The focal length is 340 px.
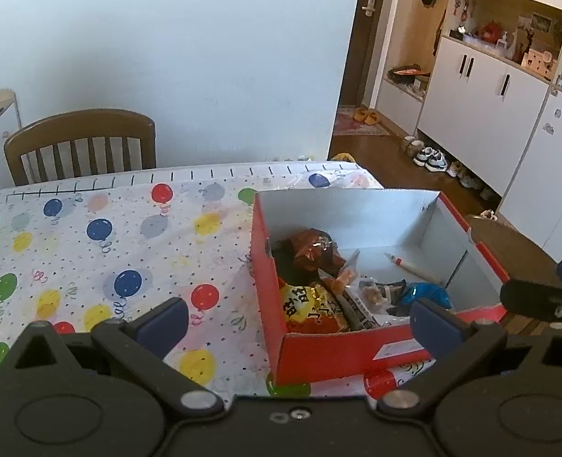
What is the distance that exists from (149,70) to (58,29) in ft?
1.249

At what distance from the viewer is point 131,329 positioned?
99 mm

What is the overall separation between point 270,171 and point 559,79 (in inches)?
70.35

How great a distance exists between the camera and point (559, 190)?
54.83 inches

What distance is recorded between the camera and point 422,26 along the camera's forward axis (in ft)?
8.176

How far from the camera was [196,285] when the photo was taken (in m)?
0.429

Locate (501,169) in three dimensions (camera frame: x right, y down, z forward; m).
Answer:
(1.350, -0.359, 1.780)

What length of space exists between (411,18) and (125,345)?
322.7cm

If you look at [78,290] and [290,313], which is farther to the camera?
[78,290]

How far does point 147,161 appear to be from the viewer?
85.1 centimetres

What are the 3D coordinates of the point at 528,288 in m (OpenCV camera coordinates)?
(0.122, 0.031, 0.136)

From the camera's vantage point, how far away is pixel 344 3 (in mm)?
1062

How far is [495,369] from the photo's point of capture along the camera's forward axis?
0.251 ft

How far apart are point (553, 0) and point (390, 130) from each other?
1.802 metres

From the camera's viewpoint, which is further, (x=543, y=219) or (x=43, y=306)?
(x=543, y=219)

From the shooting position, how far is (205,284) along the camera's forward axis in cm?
43.2

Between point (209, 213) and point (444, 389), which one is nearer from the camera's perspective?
point (444, 389)

